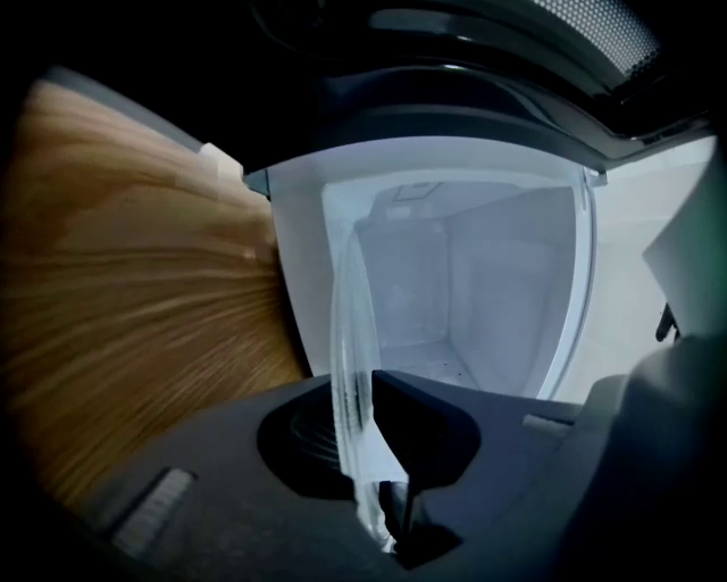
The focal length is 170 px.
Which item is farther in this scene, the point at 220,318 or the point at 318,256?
the point at 318,256

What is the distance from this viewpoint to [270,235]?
0.325ft

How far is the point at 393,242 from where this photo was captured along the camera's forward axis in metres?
0.32

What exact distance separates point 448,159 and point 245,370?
0.449 ft

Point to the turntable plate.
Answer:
(352, 331)

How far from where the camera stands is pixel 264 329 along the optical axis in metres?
0.09

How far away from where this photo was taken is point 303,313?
8.6 centimetres

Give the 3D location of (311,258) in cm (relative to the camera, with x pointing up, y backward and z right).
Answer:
(1.4, -7.9, -2.5)

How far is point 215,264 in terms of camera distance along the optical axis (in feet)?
0.19

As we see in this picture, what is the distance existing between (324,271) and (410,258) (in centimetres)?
26.7

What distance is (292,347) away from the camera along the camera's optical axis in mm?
109

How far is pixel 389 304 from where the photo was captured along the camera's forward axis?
342 mm

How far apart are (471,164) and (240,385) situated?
0.494ft

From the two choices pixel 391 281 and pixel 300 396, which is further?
pixel 391 281

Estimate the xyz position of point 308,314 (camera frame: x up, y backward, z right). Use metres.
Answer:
(-0.014, -0.089, -0.029)

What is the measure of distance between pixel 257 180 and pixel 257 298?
0.06 metres

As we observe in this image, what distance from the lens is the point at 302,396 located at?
0.07 meters
